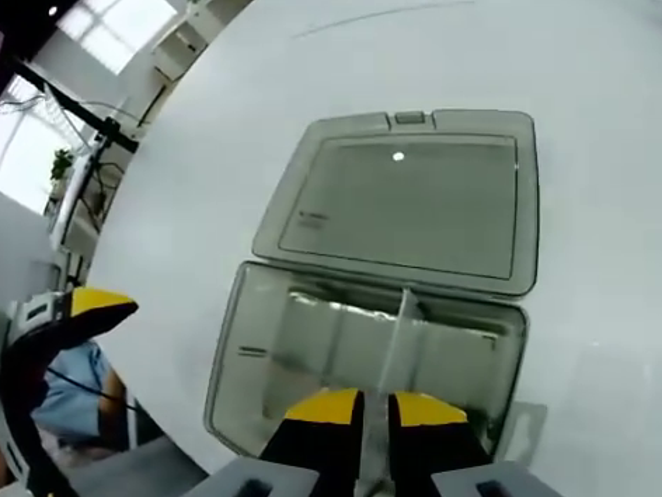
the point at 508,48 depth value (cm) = 19.7
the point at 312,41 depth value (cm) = 36.0
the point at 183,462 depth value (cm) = 21.5
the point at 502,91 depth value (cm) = 18.5
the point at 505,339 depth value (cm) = 13.2
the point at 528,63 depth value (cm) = 18.2
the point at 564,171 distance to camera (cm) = 14.3
